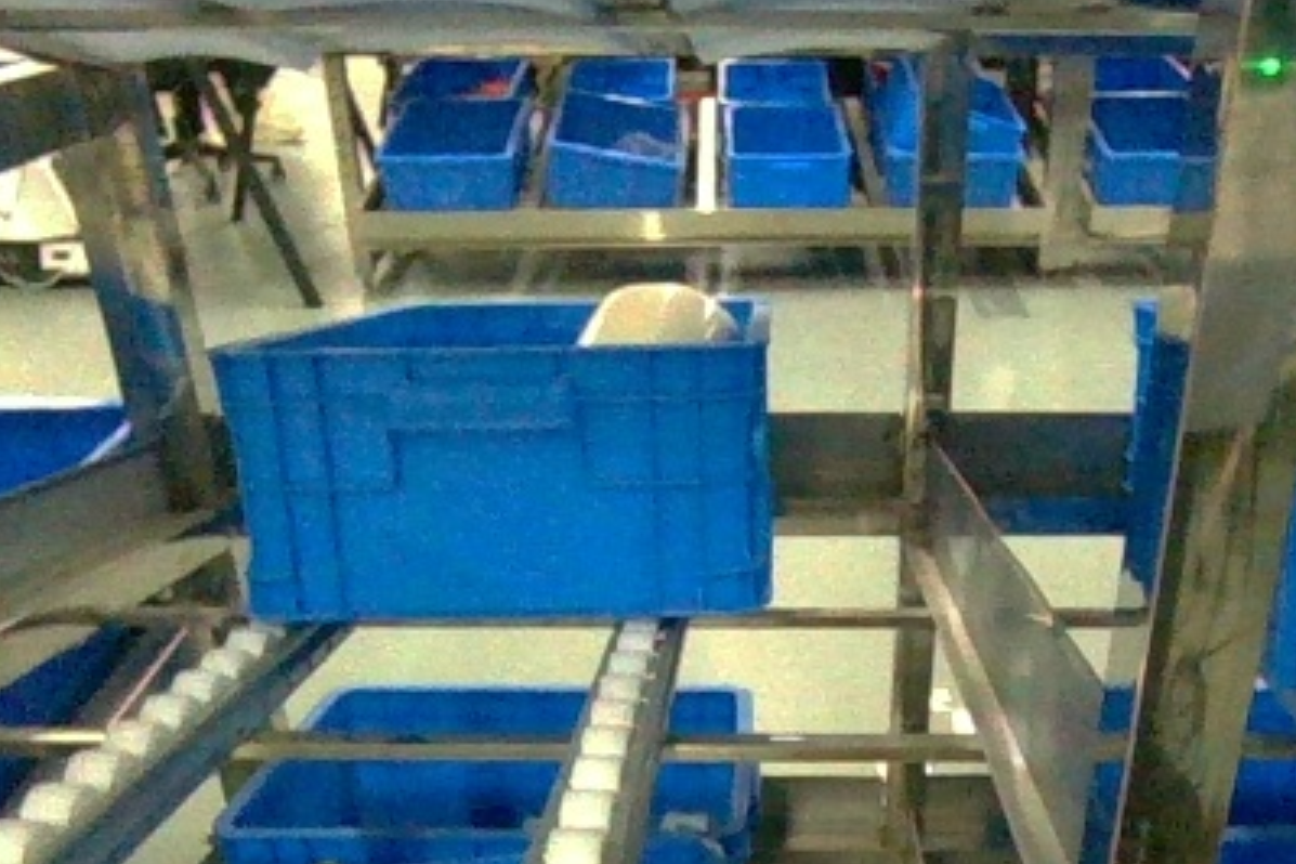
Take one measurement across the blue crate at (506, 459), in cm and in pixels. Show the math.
Physical size ≈ 30.2 cm
Opposite edges: (237, 465), (763, 455)
Apparent size = sqrt((763 - 237)^2 + (465 - 455)^2) = 526 px
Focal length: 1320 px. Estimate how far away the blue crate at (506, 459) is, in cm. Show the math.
Depth = focal length * physical size / apparent size = 1320 * 30.2 / 526 = 75.8 cm
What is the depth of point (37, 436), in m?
1.184
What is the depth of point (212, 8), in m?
0.732
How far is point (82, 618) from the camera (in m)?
0.920
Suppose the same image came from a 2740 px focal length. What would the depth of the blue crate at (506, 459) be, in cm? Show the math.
Depth = focal length * physical size / apparent size = 2740 * 30.2 / 526 = 157.3 cm
